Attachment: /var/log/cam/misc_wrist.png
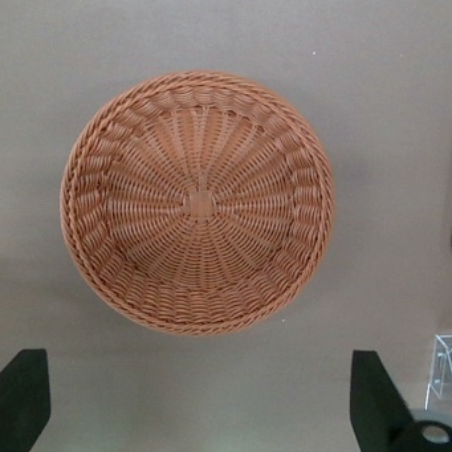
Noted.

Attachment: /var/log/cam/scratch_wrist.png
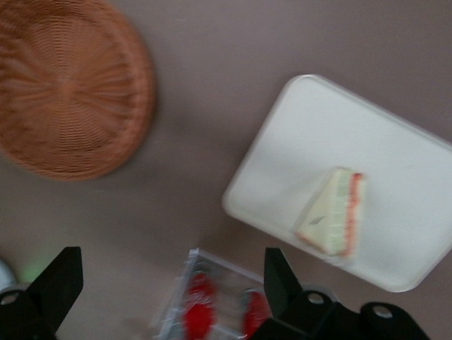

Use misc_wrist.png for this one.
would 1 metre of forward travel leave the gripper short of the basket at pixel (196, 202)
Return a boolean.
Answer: false
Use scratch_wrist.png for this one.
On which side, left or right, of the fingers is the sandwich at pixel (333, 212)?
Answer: right
